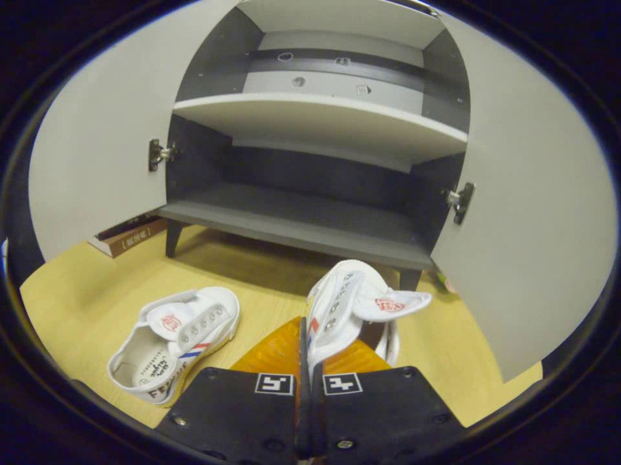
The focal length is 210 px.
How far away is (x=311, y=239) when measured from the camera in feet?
0.91

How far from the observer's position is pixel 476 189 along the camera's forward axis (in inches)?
6.97

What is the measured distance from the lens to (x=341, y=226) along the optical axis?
333 millimetres

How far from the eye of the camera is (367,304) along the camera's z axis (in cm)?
12.3

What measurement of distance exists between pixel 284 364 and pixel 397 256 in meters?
0.23

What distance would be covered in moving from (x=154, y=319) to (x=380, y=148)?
18.14 inches

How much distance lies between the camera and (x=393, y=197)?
477 mm

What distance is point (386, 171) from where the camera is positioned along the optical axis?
1.490 ft

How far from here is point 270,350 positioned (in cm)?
9.5

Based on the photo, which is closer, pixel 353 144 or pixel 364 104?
pixel 364 104

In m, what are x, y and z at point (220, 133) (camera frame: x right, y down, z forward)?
(-0.215, -0.274, 0.411)

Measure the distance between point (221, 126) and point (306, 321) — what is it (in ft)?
1.44

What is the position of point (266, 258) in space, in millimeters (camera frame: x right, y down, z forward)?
(-90, 59, 415)

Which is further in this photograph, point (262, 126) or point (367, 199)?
point (367, 199)

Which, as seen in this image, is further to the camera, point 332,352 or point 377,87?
point 377,87

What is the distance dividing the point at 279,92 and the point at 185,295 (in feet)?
1.89

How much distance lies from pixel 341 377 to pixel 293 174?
496 millimetres

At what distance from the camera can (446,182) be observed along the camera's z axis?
258 millimetres

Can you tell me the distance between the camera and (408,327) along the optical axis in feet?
0.91

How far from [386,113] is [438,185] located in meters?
0.16

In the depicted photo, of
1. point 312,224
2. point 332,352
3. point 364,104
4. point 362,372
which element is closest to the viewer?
point 362,372

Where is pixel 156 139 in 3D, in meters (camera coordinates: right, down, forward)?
(-0.247, -0.174, 0.229)

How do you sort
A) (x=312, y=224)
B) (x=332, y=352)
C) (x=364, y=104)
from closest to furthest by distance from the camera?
(x=332, y=352) < (x=364, y=104) < (x=312, y=224)
